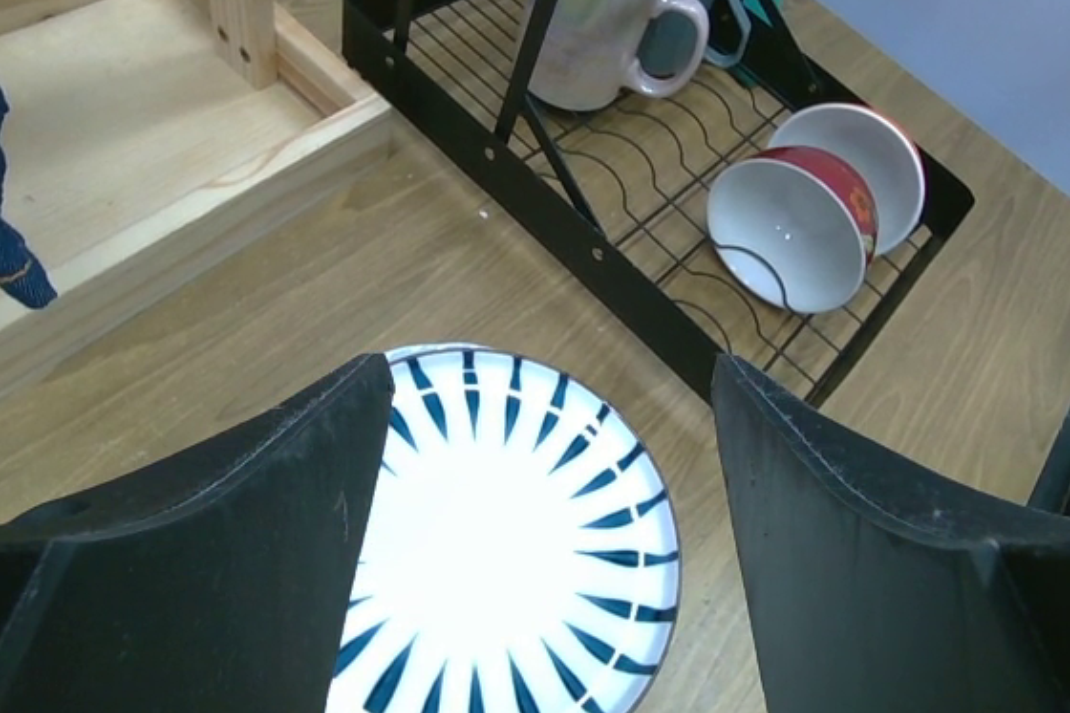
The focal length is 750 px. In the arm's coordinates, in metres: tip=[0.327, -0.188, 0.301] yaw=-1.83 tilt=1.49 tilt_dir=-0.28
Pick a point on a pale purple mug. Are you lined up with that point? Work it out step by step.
Pale purple mug: pixel (597, 12)
Spot straight below the gripper: (432, 616)
Gap right in the image ≈ 0.059 m
Gap up in the image ≈ 0.355 m
Image right, in the arm's axes = (cos(yaw), sin(yaw)) = (cos(-1.83), sin(-1.83)) = (-0.256, -0.967)
Image up, in the arm's axes = (-sin(yaw), cos(yaw)) = (0.967, -0.256)
Move = gap right × image right + gap up × image up = 0.059 × (-0.256, -0.967) + 0.355 × (0.967, -0.256) = (0.328, -0.148) m
Target = tip + move = (0.327, -0.188) + (0.328, -0.148) = (0.655, -0.336) m
Length of the move = √(0.328² + (-0.148)²) = 0.360 m
Lined up (within 0.02 m)? 0.360 ≥ 0.02, so no
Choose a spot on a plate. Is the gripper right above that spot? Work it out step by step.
Plate: pixel (511, 557)
Spot straight below the gripper: (432, 616)
Gap right in the image ≈ 0.035 m
Gap up in the image ≈ 0.029 m
Image right, in the arm's axes = (cos(yaw), sin(yaw)) = (cos(-1.83), sin(-1.83)) = (-0.256, -0.967)
Image up, in the arm's axes = (-sin(yaw), cos(yaw)) = (0.967, -0.256)
Move = gap right × image right + gap up × image up = 0.035 × (-0.256, -0.967) + 0.029 × (0.967, -0.256) = (0.019, -0.041) m
Target = tip + move = (0.327, -0.188) + (0.019, -0.041) = (0.346, -0.229) m
Length of the move = √(0.019² + (-0.041)²) = 0.045 m
Lined up (within 0.02 m)? 0.045 ≥ 0.02, so no
